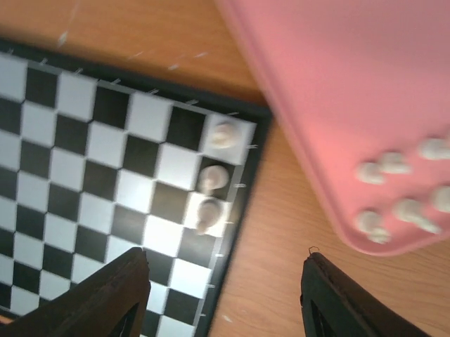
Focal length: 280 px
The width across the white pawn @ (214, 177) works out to 1.9 centimeters.
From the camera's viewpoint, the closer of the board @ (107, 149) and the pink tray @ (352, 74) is the pink tray.
